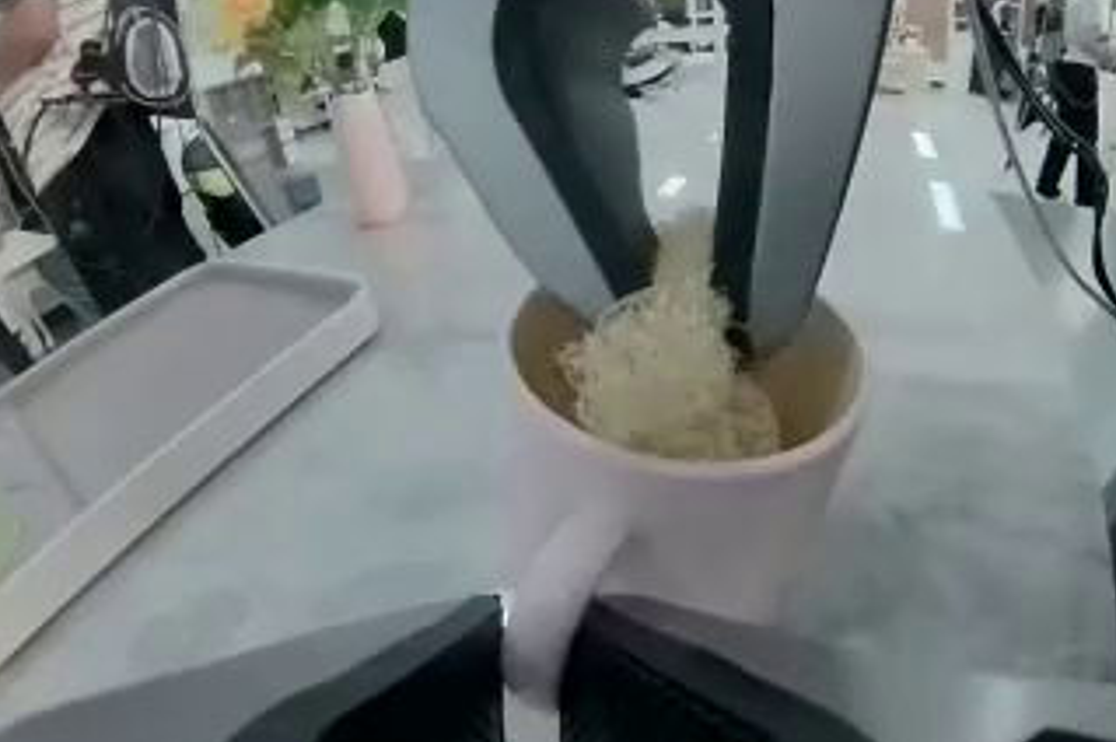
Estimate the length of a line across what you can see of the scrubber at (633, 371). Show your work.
Actual size: about 3.0 cm
Edges: (572, 396), (725, 336)
Size in the image = sqrt((725 - 572)^2 + (396 - 336)^2) = 164 px
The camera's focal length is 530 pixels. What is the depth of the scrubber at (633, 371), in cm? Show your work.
Depth = focal length * actual size / size in the image = 530 * 3.0 / 164 = 9.7 cm
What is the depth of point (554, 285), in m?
0.108
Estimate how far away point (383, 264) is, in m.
0.406
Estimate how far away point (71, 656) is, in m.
0.149
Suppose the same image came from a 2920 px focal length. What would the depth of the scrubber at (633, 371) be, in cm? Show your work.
Depth = focal length * actual size / size in the image = 2920 * 3.0 / 164 = 53.4 cm
